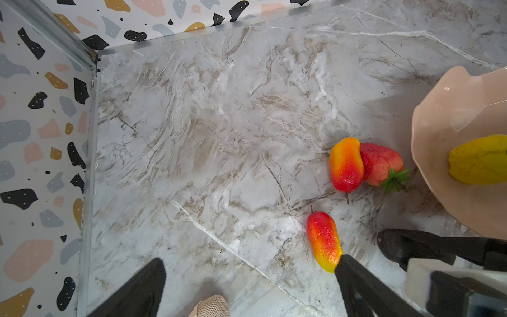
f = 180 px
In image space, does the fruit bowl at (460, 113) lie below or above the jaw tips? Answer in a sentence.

In the picture, the fruit bowl at (460, 113) is above the jaw tips.

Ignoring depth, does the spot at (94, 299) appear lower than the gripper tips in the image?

Yes.

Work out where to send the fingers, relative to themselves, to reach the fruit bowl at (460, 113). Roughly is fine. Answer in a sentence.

The displacement from the fingertips to the fruit bowl at (460, 113) in the end-effector frame is 339 millimetres to the right, 25 millimetres up and 228 millimetres forward.

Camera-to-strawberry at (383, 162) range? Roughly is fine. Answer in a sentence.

The image puts the strawberry at (383, 162) at a depth of 255 millimetres.

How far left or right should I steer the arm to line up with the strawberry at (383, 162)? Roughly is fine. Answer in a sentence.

The sideways correction needed to align the end effector with the strawberry at (383, 162) is 190 millimetres to the right.

